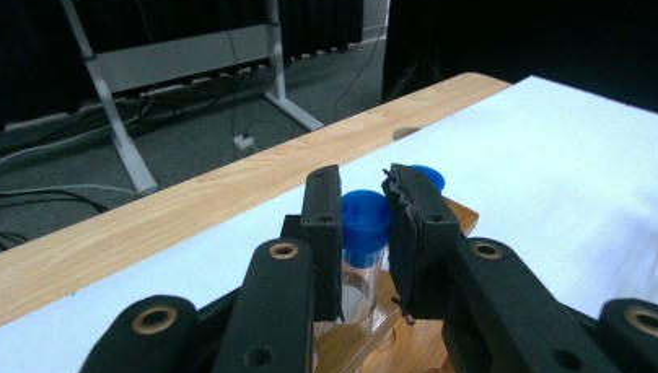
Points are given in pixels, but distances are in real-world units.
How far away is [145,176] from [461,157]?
1.232 meters

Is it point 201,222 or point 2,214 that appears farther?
point 2,214

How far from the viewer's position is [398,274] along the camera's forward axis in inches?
3.41

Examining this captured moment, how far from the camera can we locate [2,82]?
58.43 inches

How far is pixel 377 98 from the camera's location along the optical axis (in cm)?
185.4

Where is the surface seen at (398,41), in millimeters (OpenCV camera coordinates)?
(270, -565, 1366)

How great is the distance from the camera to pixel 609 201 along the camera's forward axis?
0.985 feet

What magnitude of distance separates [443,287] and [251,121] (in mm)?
1675

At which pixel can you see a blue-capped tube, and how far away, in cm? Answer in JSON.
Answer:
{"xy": [365, 219], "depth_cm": 8.9}

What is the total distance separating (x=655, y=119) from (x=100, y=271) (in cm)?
59.6

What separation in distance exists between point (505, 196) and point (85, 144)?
172.6 cm

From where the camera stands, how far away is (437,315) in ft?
0.260

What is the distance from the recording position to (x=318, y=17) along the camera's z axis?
7.144ft

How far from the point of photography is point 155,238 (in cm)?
28.7

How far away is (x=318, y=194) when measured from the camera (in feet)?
0.284

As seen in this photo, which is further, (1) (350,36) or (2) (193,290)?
(1) (350,36)

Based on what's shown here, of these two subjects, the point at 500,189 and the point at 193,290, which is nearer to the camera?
the point at 193,290

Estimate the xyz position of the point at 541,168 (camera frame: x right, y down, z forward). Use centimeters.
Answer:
(20.5, -1.7, 33.8)
